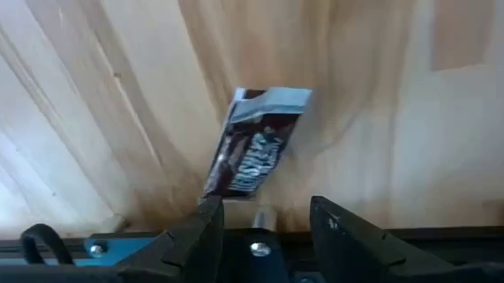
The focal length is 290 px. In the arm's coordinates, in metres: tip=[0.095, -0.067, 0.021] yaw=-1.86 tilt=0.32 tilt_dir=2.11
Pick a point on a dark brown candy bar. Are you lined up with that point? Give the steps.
Dark brown candy bar: at (255, 145)
Where the gripper would land: (279, 168)
Offset right in the picture ≈ -0.010 m
Offset up in the picture ≈ 0.014 m
Picture right, in the arm's axes = (cos(yaw), sin(yaw)) = (cos(-1.86), sin(-1.86)) = (-0.285, -0.958)
Picture up, in the arm's axes = (-sin(yaw), cos(yaw)) = (0.958, -0.285)
Move = offset right × picture right + offset up × picture up = -0.010 × (-0.285, -0.958) + 0.014 × (0.958, -0.285) = (0.016, 0.006) m
Goal = tip + move = (0.095, -0.067) + (0.016, 0.006) = (0.111, -0.061) m
Distance to move = √(0.016² + 0.006²) = 0.017 m
Lined up (within 0.02 m)? 0.017 < 0.02, so yes
